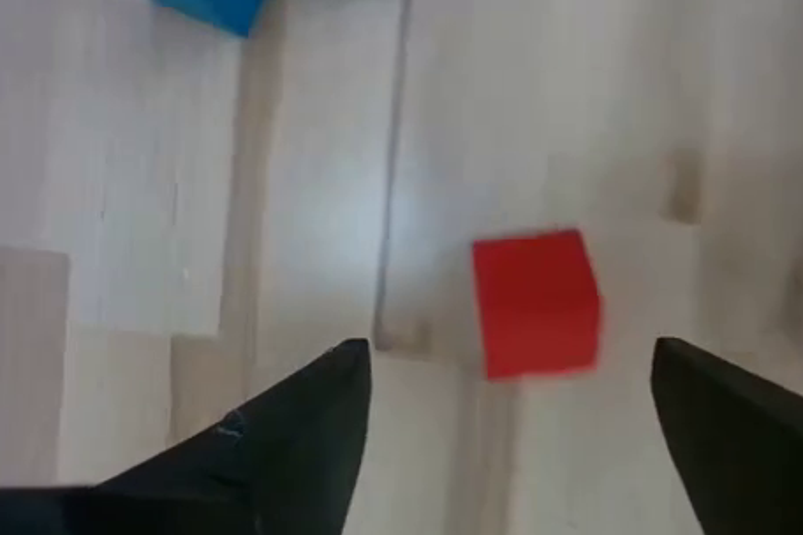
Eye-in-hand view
* **the small red cube @ x=534, y=303 measured width (metres):** 0.03
* **distance camera to the small red cube @ x=534, y=303 (metres):** 0.15
